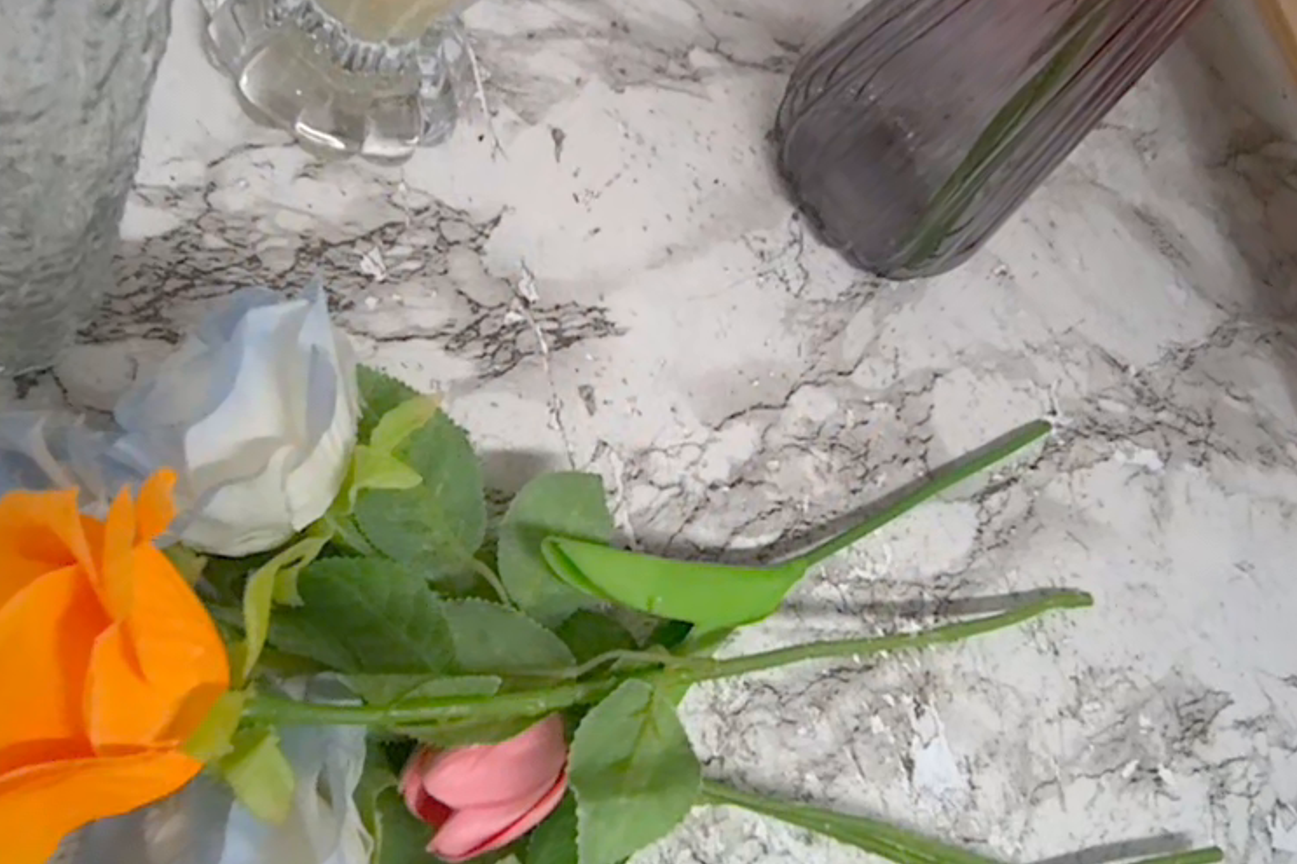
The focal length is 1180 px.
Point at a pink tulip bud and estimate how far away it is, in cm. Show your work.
Pixel: (486, 782)
Edges: (415, 813), (567, 773)
Size in the image = sqrt((567 - 415)^2 + (813 - 773)^2) = 157 px
Actual size: about 3.5 cm
Depth = focal length * actual size / size in the image = 1180 * 3.5 / 157 = 26.3 cm
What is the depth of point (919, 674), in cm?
42.0
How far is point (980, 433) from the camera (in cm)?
48.2
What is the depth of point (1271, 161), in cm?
68.7
